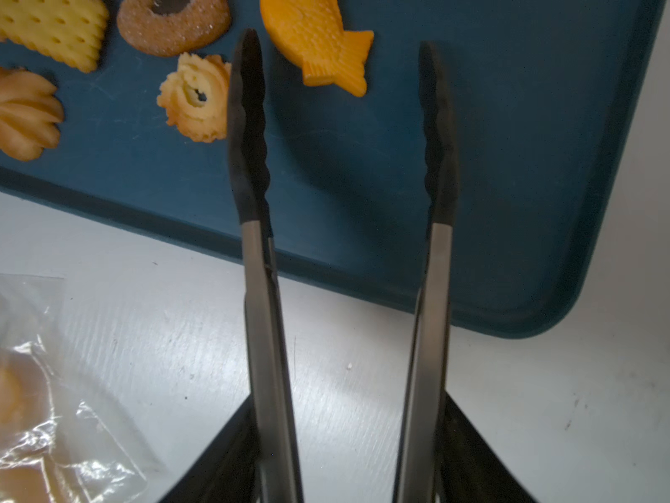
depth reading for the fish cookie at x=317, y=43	135 mm
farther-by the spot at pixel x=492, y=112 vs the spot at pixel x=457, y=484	77 mm
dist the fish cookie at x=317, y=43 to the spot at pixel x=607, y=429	255 mm
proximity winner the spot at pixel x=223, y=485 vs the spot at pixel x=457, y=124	the spot at pixel x=223, y=485
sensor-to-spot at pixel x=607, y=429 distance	161 mm
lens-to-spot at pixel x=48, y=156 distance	154 mm
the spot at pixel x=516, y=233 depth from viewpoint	152 mm
